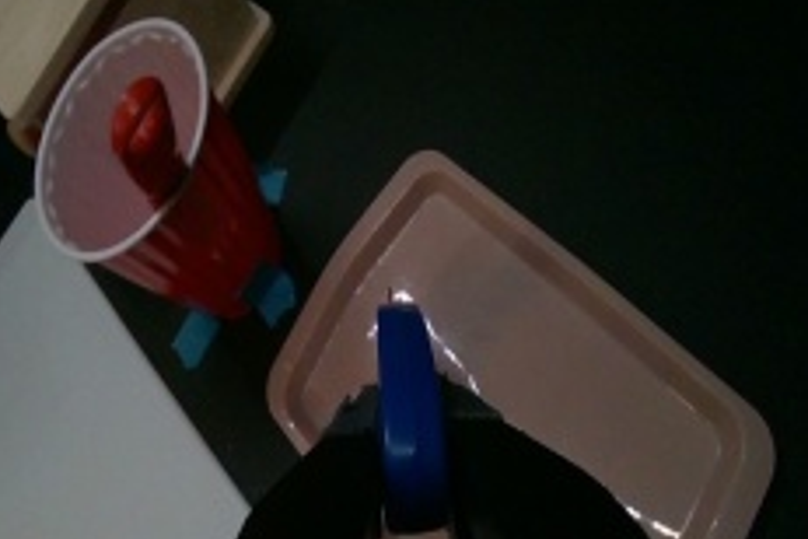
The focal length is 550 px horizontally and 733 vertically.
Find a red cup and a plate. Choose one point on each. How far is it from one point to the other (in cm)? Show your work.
Red cup: at (229, 222), depth ≈ 28.1 cm
Plate: at (596, 369), depth ≈ 25.8 cm
Difference across the image ≈ 18.8 cm
Depth difference = 28.1 - 25.8 = 2.3 cm
Total distance = sqrt(difference across the image^2 + depth difference^2) = sqrt(18.8^2 + 2.3^2) = 18.9 cm
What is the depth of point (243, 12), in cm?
37.9
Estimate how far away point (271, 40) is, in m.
0.400
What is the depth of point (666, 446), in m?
0.239
